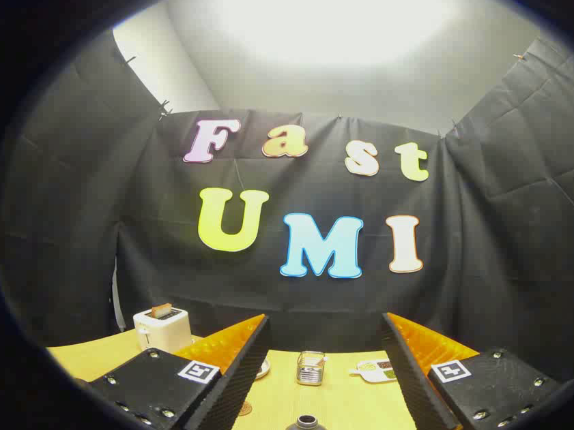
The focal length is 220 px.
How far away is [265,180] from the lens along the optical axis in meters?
0.994

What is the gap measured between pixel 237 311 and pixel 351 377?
535 mm

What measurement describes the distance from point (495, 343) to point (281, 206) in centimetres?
107.6

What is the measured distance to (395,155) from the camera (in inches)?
38.31

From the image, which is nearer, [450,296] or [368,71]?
[450,296]

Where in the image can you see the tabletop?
(355,412)

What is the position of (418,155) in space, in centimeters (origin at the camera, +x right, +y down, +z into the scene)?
(65.2, -36.9, 96.1)

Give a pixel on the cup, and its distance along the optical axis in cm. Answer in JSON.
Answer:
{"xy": [311, 369], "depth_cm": 45.5}

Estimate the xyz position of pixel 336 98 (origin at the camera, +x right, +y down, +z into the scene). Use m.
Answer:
(0.493, -1.538, 2.184)

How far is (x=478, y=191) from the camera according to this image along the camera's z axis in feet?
2.348

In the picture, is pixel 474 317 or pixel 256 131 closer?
pixel 474 317

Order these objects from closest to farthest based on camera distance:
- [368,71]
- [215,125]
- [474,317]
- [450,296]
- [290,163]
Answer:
[474,317] < [450,296] < [290,163] < [215,125] < [368,71]

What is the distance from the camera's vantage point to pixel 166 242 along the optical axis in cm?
96.3

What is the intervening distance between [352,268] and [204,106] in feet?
9.138

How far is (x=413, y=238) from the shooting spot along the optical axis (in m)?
0.817

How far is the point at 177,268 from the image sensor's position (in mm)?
917

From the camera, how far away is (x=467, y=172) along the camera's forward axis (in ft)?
2.614

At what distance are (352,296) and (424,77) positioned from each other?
7.698 feet

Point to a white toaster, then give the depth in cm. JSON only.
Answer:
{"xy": [162, 328], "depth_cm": 52.9}

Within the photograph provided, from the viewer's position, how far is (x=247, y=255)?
2.921ft
